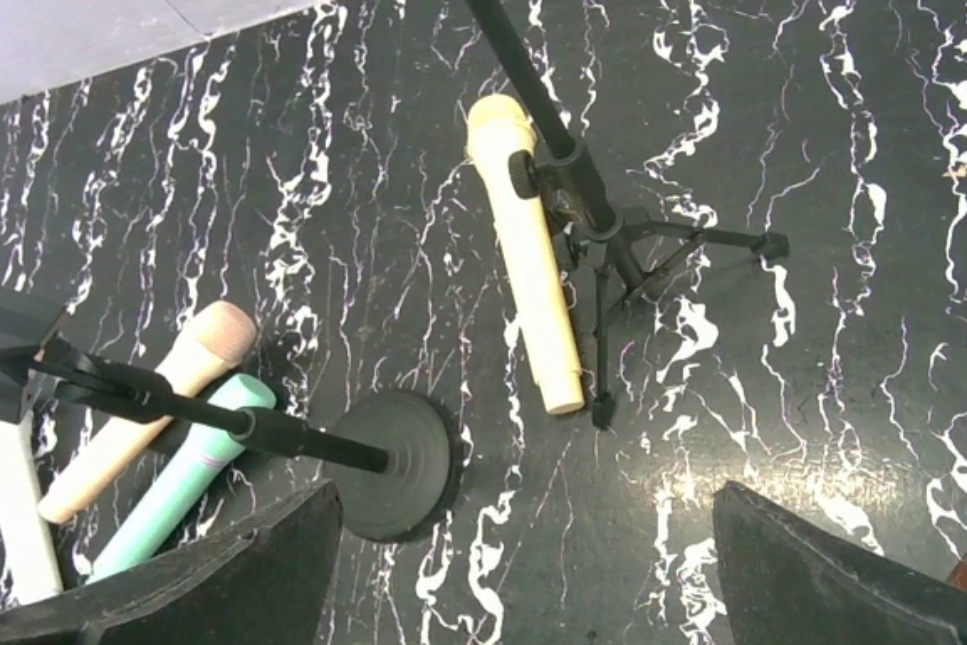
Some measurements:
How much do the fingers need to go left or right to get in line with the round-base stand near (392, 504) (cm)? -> Left 9.3 centimetres.
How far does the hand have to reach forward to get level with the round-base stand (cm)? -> 16.0 centimetres.
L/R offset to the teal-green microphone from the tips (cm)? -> Left 24.1 centimetres.
